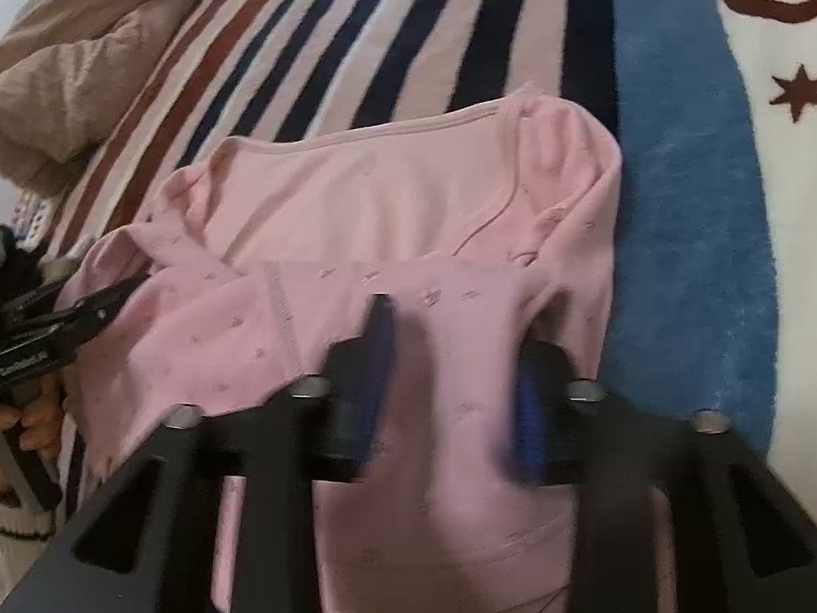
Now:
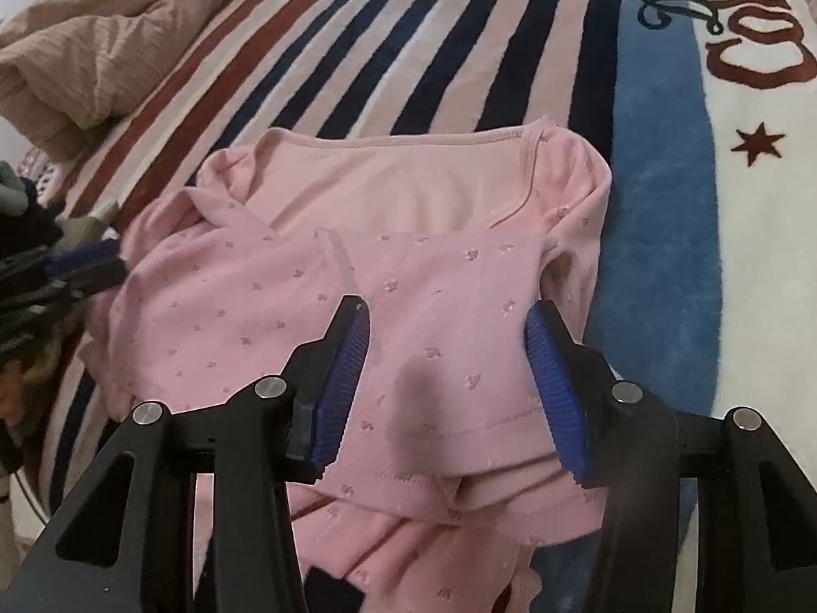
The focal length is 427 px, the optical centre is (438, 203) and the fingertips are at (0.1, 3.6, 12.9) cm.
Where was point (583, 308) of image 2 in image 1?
[595, 340]
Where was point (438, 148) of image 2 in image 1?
[403, 138]
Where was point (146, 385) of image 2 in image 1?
[117, 447]
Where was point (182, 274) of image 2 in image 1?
[133, 324]
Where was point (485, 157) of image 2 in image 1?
[457, 143]
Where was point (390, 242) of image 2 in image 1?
[334, 279]
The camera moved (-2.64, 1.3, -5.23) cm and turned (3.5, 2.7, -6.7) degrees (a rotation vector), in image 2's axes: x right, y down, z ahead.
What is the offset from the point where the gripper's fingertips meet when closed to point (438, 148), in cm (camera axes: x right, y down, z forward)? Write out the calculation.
In image 1: (403, 138)
Lens distortion: small
Corrected for the turn = (403, 138) rotated by (-3.5, -2.7, 6.7) degrees = (389, 159)
Disparity in x = 389 − 438 = -49 px
Pixels from centre = 389 − 438 = -49 px
Depth = (focal length × move right − pixels from centre × move ahead) / disparity = (427 × (-2.64) − (-49) × (-5.23)) / (-49) = (-1127.28 − 256.27) / (-49) = -1383.55 / (-49) = 28.2 cm
Right of the camera = (x − centre x) × depth / focal length = (438 − 438) × 28.2 / 427 = 0.0 cm
Down from the camera = (y − centre y) × depth / focal length = (148 − 203) × 28.2 / 427 = -3.6 cm
From the fingertips = (right, down, depth) − fingertips = (0.0, -3.6, 28.2) − (0.1, 3.6, 12.9) = (-0.1, -7.2, 15.3) cm
If I closed now, would that point be between the fingertips? no
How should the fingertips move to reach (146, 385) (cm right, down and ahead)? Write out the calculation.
In image 1: (117, 447)
Lens distortion: too large to triangulate
Estimated depth ≈ 19.4 cm
Right of the camera ≈ -17.6 cm
Down from the camera ≈ 11.0 cm
From the fingertips = (right, down, depth) − fingertips = (-17.6, 11.0, 19.4) − (0.1, 3.6, 12.9) = (-17.7, 7.4, 6.5) cm
If I closed now, would that point be between the fingertips? no
